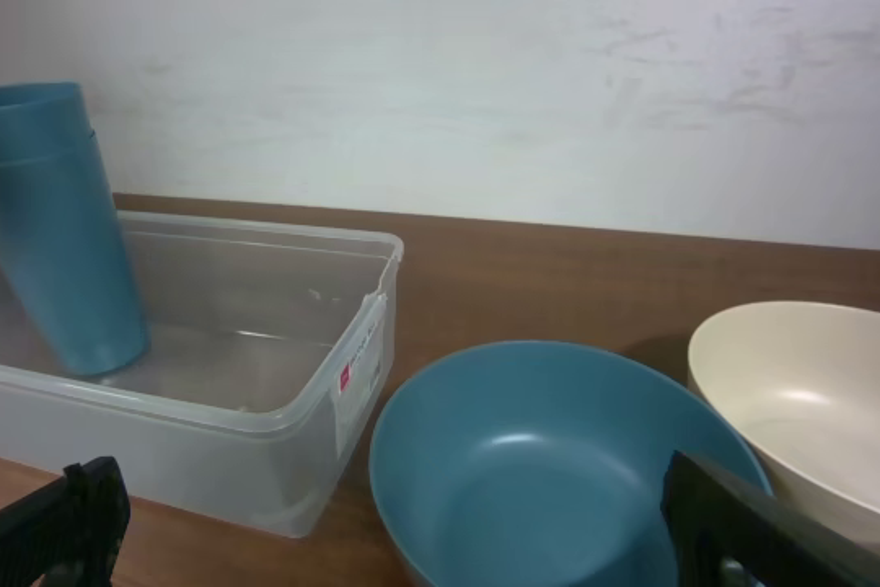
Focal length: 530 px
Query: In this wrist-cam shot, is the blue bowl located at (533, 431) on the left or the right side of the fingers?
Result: right
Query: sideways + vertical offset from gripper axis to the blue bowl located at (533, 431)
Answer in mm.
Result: 89 millimeters to the right, then 134 millimeters down
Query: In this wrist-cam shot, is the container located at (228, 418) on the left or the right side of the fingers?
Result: left
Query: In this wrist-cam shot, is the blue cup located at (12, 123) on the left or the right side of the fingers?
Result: left
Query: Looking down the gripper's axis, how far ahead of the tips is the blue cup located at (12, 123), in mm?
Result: 238 millimeters
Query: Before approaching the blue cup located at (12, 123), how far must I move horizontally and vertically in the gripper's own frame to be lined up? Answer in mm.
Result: 212 millimeters to the left, then 35 millimeters up
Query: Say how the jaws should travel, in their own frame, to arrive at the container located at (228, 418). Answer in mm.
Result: 66 millimeters to the left, then 72 millimeters down, then 110 millimeters forward
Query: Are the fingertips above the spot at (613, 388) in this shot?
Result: no
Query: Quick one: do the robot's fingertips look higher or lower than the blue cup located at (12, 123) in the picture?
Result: lower
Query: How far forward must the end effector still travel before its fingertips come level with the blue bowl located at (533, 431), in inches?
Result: 7.0 inches
